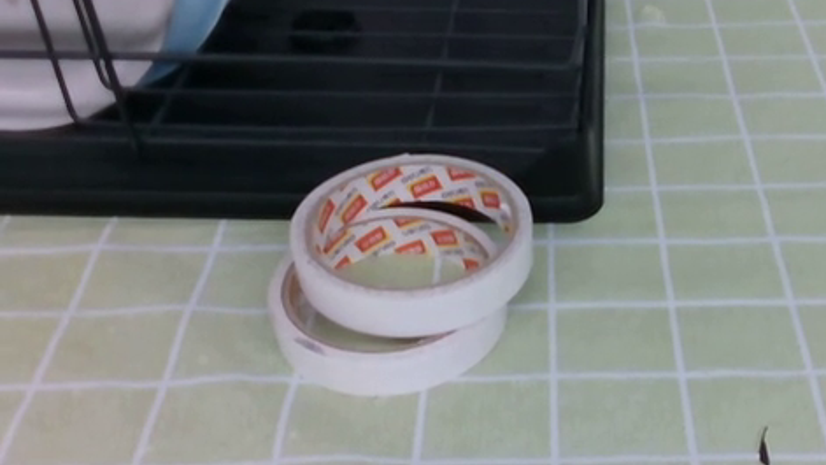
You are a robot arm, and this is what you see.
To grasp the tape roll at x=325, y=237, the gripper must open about 92 mm.
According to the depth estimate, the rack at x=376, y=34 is 562 mm from the camera.
